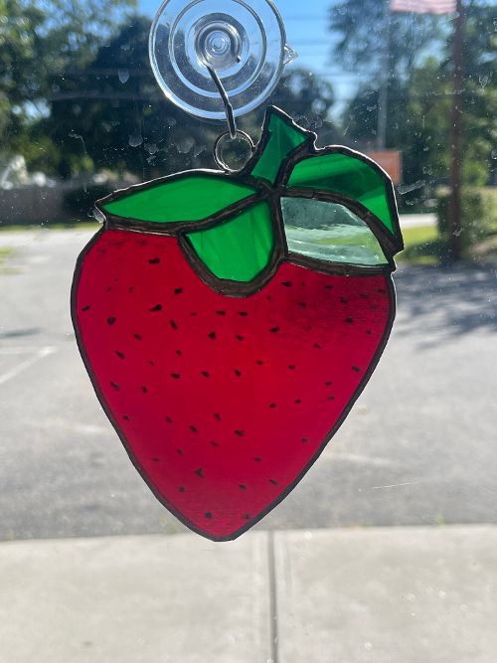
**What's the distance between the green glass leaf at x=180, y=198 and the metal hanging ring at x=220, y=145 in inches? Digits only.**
1.0

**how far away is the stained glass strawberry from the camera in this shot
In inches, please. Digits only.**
16.5

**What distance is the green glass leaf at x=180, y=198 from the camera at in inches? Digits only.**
15.6

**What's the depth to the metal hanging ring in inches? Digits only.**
16.1

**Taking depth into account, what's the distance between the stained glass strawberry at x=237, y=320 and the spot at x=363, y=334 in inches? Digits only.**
1.8

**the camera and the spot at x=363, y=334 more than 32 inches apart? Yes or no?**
No

